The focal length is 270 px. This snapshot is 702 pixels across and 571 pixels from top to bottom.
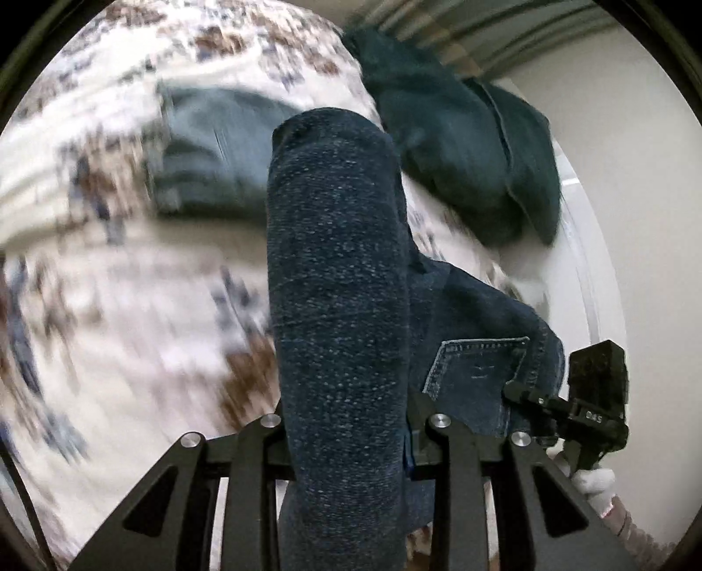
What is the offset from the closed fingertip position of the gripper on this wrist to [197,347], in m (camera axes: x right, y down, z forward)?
(-0.180, 0.025, 0.143)

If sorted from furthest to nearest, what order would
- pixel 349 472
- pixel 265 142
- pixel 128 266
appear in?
pixel 265 142 > pixel 128 266 > pixel 349 472

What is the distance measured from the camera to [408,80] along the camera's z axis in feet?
1.967

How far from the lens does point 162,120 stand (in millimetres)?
245

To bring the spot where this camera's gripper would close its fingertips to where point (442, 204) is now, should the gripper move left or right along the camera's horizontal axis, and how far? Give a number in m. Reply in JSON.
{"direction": "right", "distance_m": 0.266}

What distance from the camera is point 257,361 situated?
0.317 metres

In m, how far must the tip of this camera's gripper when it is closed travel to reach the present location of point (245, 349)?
0.225

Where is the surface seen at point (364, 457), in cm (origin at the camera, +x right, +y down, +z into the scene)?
(0.4, 4.9, 7.1)

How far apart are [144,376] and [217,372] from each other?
0.304 feet

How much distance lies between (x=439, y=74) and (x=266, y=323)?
0.909 meters

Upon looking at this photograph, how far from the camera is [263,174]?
0.303m

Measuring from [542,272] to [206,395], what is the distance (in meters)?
1.102

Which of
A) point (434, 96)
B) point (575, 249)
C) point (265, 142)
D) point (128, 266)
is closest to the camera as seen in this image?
point (128, 266)

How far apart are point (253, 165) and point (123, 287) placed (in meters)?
0.219

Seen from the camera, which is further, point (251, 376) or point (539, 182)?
point (539, 182)

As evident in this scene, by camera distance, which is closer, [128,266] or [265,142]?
[128,266]

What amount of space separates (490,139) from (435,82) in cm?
24.2

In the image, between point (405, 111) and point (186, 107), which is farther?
point (405, 111)

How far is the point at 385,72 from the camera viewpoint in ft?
2.052

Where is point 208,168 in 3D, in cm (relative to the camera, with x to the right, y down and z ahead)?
(-17.1, -15.2, 26.2)

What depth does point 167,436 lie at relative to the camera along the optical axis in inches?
8.74

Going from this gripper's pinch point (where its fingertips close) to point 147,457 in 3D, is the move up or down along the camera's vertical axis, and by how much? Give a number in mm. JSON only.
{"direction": "down", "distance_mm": 150}

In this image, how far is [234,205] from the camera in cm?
29.3

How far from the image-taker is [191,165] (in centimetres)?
25.0

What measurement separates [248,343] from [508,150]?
2.855ft

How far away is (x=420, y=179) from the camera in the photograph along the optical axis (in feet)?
2.097

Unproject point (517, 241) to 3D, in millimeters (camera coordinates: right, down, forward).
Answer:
(684, -224, 936)
